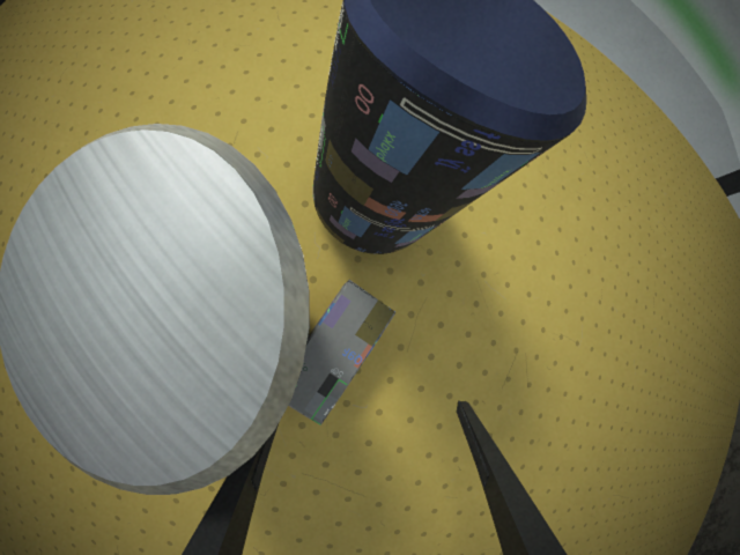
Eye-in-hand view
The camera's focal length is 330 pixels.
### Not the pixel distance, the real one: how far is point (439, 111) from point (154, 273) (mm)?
57

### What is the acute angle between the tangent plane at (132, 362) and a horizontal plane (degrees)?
0

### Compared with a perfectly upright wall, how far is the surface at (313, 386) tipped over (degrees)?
90

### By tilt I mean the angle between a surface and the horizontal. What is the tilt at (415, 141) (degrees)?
90

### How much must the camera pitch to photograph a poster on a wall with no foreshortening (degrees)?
76

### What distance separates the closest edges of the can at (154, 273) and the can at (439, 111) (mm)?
28

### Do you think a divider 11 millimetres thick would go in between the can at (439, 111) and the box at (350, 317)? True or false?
true

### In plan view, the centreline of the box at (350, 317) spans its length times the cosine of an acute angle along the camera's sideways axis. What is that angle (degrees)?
56

